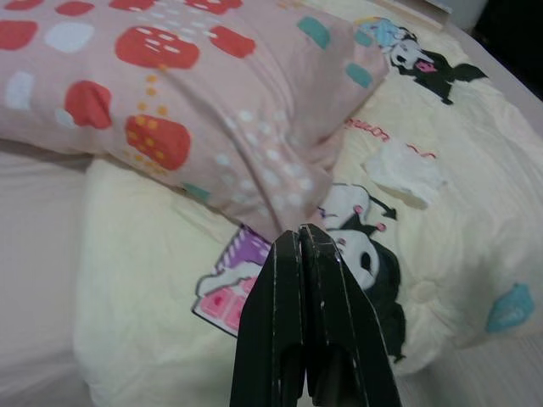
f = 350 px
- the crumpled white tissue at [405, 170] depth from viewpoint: 47.2cm.
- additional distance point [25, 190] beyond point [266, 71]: 7.7cm.
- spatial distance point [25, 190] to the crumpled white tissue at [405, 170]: 50.9cm.
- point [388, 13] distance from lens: 72.8cm.
